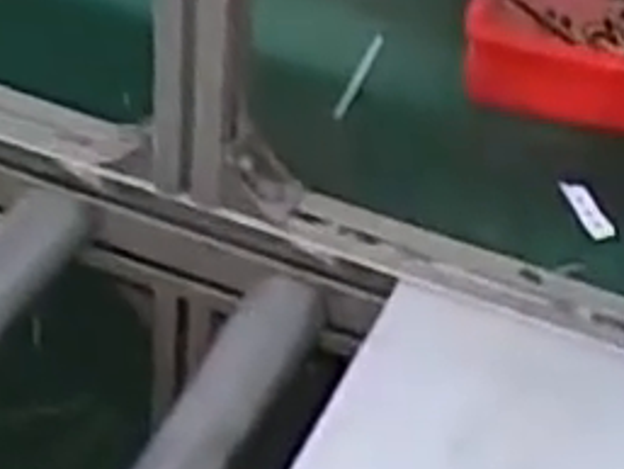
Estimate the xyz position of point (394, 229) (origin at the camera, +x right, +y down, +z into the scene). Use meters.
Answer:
(0.048, -0.003, 0.902)

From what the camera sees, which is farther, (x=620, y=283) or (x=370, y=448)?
(x=620, y=283)

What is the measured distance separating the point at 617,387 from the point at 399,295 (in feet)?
0.435

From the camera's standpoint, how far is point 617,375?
0.821m

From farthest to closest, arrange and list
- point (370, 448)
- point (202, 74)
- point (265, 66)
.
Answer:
point (265, 66) > point (202, 74) > point (370, 448)

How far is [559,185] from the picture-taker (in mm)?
938

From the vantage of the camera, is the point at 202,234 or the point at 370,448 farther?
the point at 202,234

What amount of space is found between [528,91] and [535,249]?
0.411ft

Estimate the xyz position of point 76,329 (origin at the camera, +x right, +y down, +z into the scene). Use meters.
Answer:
(-0.281, 0.114, 1.908)

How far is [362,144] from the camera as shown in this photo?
953mm

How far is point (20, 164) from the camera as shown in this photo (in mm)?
960

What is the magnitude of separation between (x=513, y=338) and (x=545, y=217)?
11.0 cm

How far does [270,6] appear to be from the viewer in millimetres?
1031

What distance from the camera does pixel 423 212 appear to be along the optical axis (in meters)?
0.916

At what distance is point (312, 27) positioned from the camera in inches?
40.33

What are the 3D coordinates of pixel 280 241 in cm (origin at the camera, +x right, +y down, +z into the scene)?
(-1.8, 0.4, 89.7)

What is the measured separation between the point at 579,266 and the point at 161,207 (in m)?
0.251

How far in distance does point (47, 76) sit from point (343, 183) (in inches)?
7.65

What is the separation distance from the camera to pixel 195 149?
2.888 ft

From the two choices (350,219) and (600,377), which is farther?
(350,219)

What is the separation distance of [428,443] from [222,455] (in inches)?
4.18

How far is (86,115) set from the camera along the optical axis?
95.2 cm

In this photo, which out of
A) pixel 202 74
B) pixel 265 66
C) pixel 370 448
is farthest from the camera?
pixel 265 66
